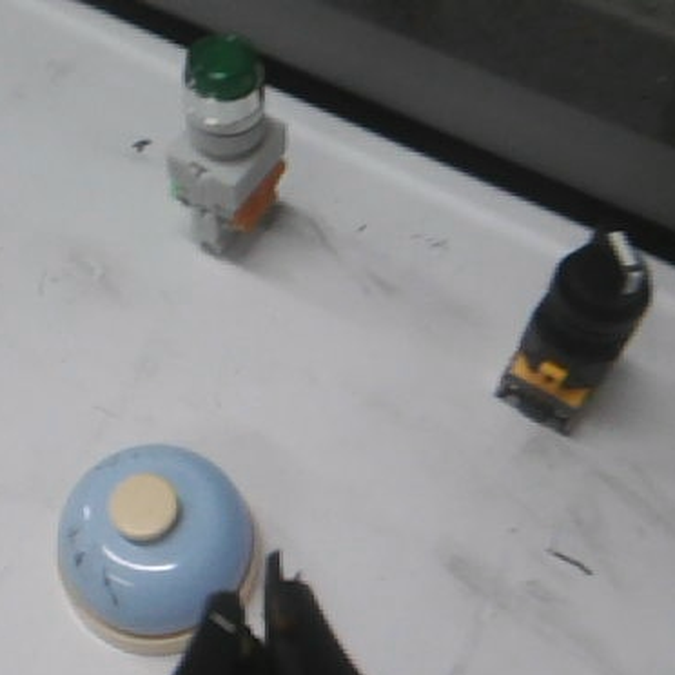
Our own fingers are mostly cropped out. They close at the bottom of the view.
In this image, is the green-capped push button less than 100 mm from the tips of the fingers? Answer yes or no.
no
